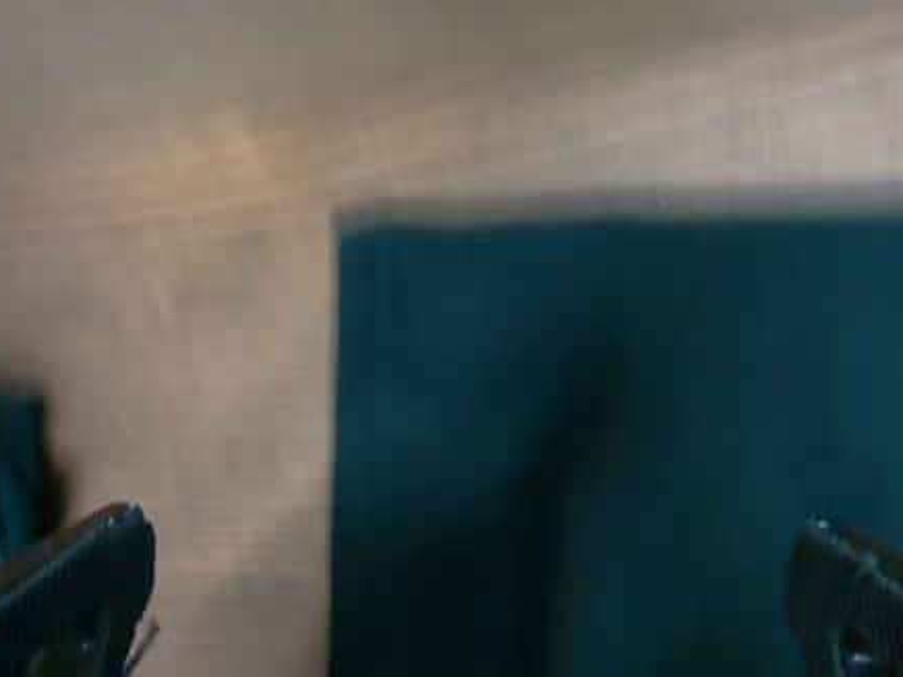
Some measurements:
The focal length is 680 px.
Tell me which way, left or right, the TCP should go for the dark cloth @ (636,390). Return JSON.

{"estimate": "right"}

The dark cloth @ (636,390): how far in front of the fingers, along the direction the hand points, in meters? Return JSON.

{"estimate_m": 0.094}

